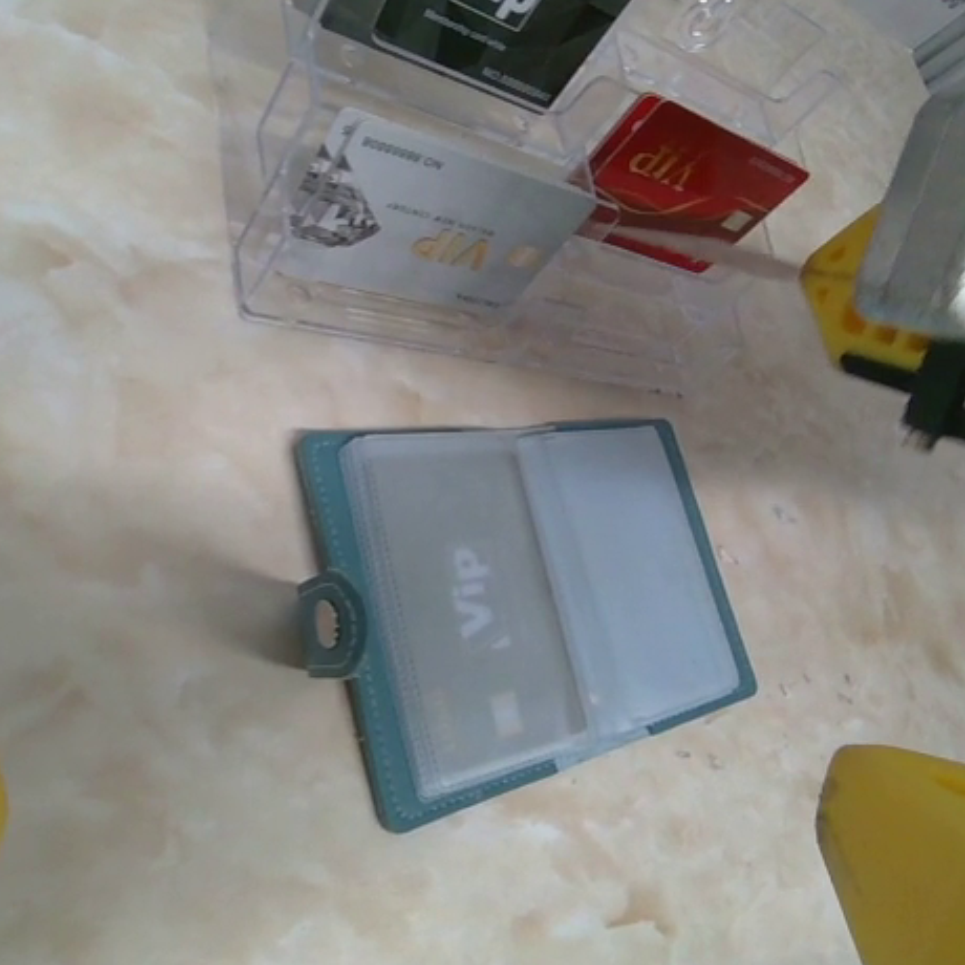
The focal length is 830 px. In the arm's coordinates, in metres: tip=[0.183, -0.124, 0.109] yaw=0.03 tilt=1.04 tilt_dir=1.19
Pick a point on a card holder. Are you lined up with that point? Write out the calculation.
Card holder: pixel (519, 588)
Where the gripper would land if it went straight down: (135, 821)
Error right in the image ≈ 0.097 m
Error up in the image ≈ 0.066 m
Image right, in the arm's axes = (cos(yaw), sin(yaw)) = (cos(0.03), sin(0.03)) = (1.000, 0.030)
Image up, in the arm's axes = (-sin(yaw), cos(yaw)) = (-0.030, 1.000)
Move = error right * image right + error up * image up = 0.097 * (1.000, 0.030) + 0.066 * (-0.030, 1.000) = (0.095, 0.069) m
Target = tip + move = (0.183, -0.124) + (0.095, 0.069) = (0.278, -0.055) m
Length of the move = sqrt(0.095^2 + 0.069^2) = 0.117 m
Lined up (within 0.02 m)? 0.117 >= 0.02, so no
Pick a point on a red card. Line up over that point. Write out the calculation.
Red card: pixel (678, 173)
Where the gripper would land if it went straight down: (135, 821)
Error right in the image ≈ 0.131 m
Error up in the image ≈ 0.203 m
Image right, in the arm's axes = (cos(yaw), sin(yaw)) = (cos(0.03), sin(0.03)) = (1.000, 0.030)
Image up, in the arm's axes = (-sin(yaw), cos(yaw)) = (-0.030, 1.000)
Move = error right * image right + error up * image up = 0.131 * (1.000, 0.030) + 0.203 * (-0.030, 1.000) = (0.125, 0.207) m
Target = tip + move = (0.183, -0.124) + (0.125, 0.207) = (0.308, 0.083) m
Length of the move = sqrt(0.125^2 + 0.207^2) = 0.242 m
Lined up before moving (within 0.02 m)? 0.242 >= 0.02, so no
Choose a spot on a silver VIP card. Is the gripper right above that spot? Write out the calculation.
Silver VIP card: pixel (403, 215)
Where the gripper would land if it went straight down: (135, 821)
Error right in the image ≈ 0.041 m
Error up in the image ≈ 0.159 m
Image right, in the arm's axes = (cos(yaw), sin(yaw)) = (cos(0.03), sin(0.03)) = (1.000, 0.030)
Image up, in the arm's axes = (-sin(yaw), cos(yaw)) = (-0.030, 1.000)
Move = error right * image right + error up * image up = 0.041 * (1.000, 0.030) + 0.159 * (-0.030, 1.000) = (0.036, 0.160) m
Target = tip + move = (0.183, -0.124) + (0.036, 0.160) = (0.219, 0.036) m
Length of the move = sqrt(0.036^2 + 0.160^2) = 0.164 m
Lined up (within 0.02 m)? 0.164 >= 0.02, so no
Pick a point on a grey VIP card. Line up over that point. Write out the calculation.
Grey VIP card: pixel (468, 619)
Where the gripper would land if it went straight down: (135, 821)
Error right in the image ≈ 0.080 m
Error up in the image ≈ 0.055 m
Image right, in the arm's axes = (cos(yaw), sin(yaw)) = (cos(0.03), sin(0.03)) = (1.000, 0.030)
Image up, in the arm's axes = (-sin(yaw), cos(yaw)) = (-0.030, 1.000)
Move = error right * image right + error up * image up = 0.080 * (1.000, 0.030) + 0.055 * (-0.030, 1.000) = (0.078, 0.057) m
Target = tip + move = (0.183, -0.124) + (0.078, 0.057) = (0.261, -0.067) m
Length of the move = sqrt(0.078^2 + 0.057^2) = 0.097 m
Lined up before moving (within 0.02 m)? 0.097 >= 0.02, so no
